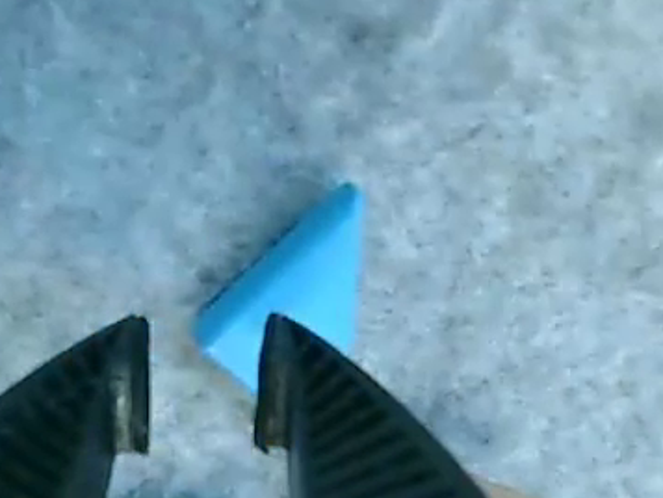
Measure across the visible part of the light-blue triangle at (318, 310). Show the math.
Actual size ≈ 2.1 cm
Endpoints: (263, 252), (352, 347)
Size in the image = √((352 − 263)² + (347 − 252)²) = 130 px
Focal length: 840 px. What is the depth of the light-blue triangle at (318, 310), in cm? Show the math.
Distance from the camera = focal length × actual size / size in the image = 840 × 2.1 / 130 = 13.6 cm
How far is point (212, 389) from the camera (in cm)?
14.1
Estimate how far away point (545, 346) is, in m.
0.151
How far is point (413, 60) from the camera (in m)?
0.131
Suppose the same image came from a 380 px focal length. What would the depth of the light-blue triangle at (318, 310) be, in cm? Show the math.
Distance from the camera = focal length × actual size / size in the image = 380 × 2.1 / 130 = 6.1 cm
